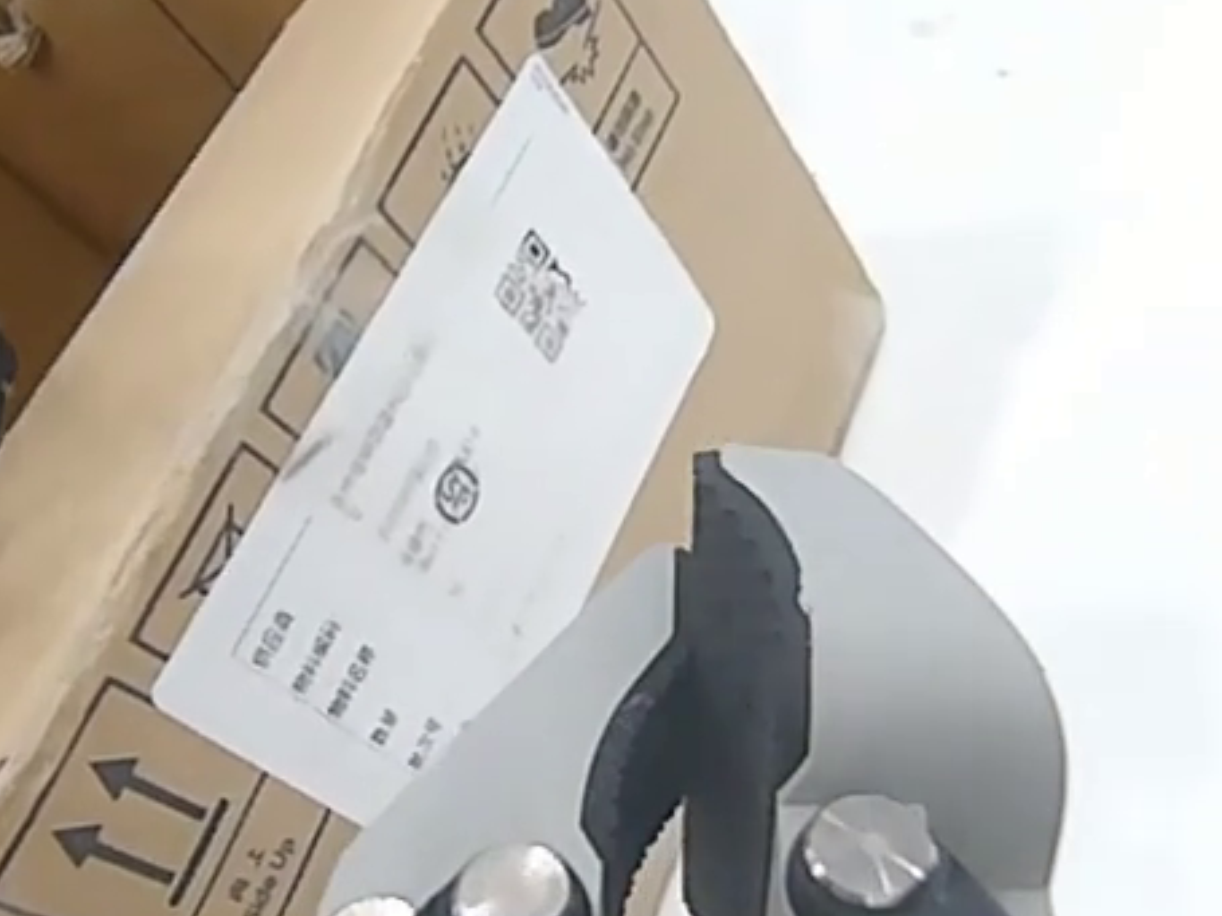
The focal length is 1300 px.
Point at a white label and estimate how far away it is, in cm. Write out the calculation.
Pixel: (428, 543)
Edges: (287, 781), (632, 196)
Span in pixels = √((632 - 287)² + (781 - 196)²) = 679 px
True span ≈ 12.3 cm
Distance from the camera = focal length × true span / span in pixels = 1300 × 12.3 / 679 = 23.5 cm
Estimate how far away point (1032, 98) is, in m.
0.363
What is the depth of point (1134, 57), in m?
0.352
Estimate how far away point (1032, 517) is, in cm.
29.7
